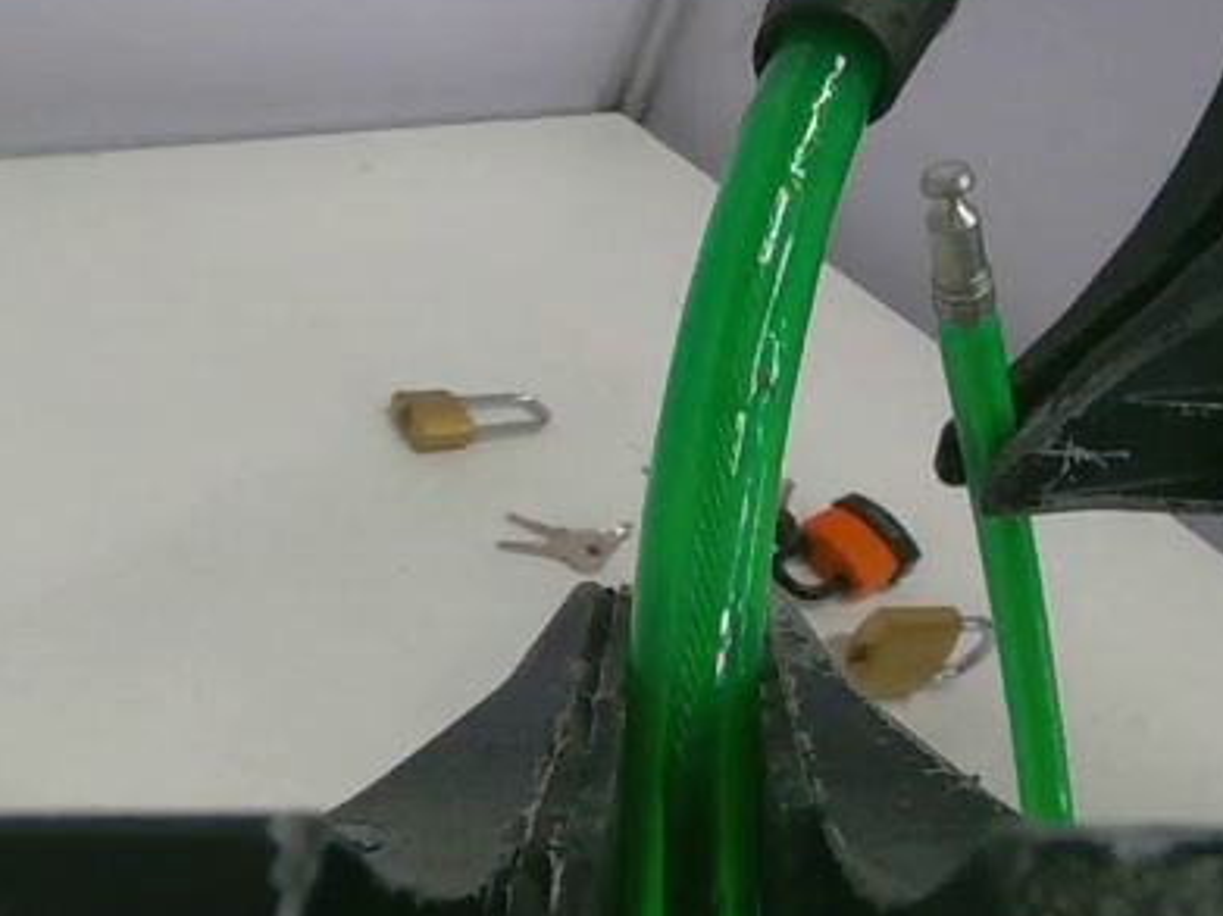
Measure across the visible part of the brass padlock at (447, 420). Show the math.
Real size: about 7.2 cm
Edges: (392, 420), (548, 420)
Size in pixels = 548 - 392 = 156 px
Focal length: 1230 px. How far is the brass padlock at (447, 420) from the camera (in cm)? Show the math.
Depth = focal length * real size / size in pixels = 1230 * 7.2 / 156 = 56.8 cm
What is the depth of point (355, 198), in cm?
65.9
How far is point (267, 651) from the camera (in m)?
0.407
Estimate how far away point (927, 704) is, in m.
0.511
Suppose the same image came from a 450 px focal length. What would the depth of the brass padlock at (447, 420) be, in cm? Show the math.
Depth = focal length * real size / size in pixels = 450 * 7.2 / 156 = 20.8 cm
